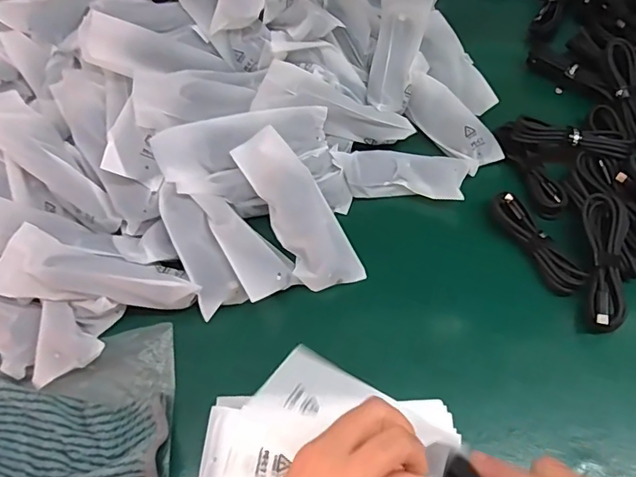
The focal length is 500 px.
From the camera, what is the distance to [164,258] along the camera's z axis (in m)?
0.451

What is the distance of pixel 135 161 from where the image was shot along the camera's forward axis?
0.443m

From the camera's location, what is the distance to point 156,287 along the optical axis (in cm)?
41.3

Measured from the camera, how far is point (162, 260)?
450 millimetres

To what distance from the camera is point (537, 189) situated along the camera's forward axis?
0.434 meters

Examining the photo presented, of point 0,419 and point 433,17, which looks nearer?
point 0,419

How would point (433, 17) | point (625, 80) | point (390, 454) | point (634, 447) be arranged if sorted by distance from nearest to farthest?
1. point (390, 454)
2. point (634, 447)
3. point (625, 80)
4. point (433, 17)

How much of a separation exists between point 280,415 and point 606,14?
0.531 metres

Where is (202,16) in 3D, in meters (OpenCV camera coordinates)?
(-0.108, -0.214, 0.488)

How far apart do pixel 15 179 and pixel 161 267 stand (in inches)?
6.05

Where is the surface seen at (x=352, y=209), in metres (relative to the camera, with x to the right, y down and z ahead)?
(0.035, -0.029, 0.477)

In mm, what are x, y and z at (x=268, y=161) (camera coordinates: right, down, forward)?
(-41, -68, 443)

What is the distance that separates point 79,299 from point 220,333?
0.375ft

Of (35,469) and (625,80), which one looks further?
(625,80)

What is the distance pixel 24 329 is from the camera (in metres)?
0.437

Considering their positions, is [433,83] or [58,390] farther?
[433,83]

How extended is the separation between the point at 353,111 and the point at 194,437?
0.318 metres

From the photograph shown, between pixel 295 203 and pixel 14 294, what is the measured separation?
0.739 feet

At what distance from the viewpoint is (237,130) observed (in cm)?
45.8

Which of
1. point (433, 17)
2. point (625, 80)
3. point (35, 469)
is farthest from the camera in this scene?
point (433, 17)

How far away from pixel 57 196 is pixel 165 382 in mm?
192

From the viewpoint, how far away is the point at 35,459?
40.7 centimetres

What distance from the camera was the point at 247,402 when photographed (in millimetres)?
393
